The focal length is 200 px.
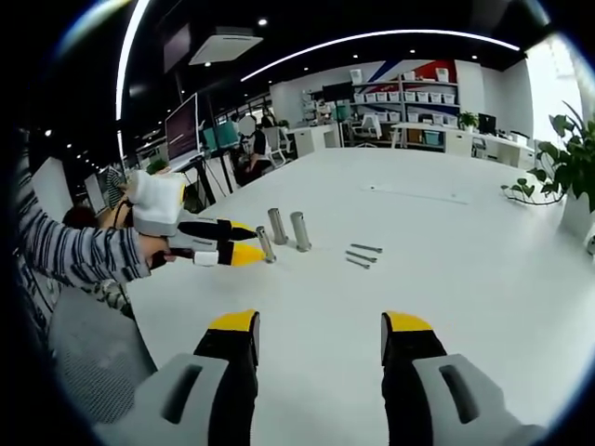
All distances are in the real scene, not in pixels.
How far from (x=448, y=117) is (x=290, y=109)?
454.2 centimetres

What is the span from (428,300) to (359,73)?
5920 mm

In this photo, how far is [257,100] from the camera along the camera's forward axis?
16.770ft

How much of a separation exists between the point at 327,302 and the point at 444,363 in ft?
0.62

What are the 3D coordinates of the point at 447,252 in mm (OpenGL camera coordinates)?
(217, -39, -254)

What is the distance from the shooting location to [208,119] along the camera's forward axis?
5.135 ft

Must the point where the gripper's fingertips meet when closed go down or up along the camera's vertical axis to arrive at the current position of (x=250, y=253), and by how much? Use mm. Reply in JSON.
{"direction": "up", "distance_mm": 29}

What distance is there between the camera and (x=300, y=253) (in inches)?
12.66

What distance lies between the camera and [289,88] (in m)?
5.03

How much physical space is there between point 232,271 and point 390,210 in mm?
327

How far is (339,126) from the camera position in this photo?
12.282 ft

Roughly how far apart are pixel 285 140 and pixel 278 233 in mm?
3698

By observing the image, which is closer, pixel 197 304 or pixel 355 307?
pixel 355 307

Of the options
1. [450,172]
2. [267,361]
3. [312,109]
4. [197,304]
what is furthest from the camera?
[312,109]

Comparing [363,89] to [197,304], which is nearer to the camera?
[197,304]

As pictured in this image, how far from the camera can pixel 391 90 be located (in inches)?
154.33

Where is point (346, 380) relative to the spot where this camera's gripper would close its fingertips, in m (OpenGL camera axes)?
(0.031, -0.081, -0.016)

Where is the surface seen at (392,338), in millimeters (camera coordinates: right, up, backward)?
(38, -51, -74)

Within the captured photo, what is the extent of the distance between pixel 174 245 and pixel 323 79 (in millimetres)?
6322

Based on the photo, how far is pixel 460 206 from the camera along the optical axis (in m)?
0.35

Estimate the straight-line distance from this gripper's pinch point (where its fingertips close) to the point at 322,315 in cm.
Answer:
9.8

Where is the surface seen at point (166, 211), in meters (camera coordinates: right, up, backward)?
(-0.158, 0.018, -0.177)

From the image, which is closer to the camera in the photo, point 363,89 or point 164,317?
point 164,317

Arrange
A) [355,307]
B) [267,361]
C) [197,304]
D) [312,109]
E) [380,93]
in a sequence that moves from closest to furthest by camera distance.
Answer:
[267,361]
[355,307]
[197,304]
[380,93]
[312,109]

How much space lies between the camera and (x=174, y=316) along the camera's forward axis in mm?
228

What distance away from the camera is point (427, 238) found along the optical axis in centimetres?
29.3

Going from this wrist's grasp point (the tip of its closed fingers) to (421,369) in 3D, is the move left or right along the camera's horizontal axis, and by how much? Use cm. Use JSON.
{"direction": "right", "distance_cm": 3.6}
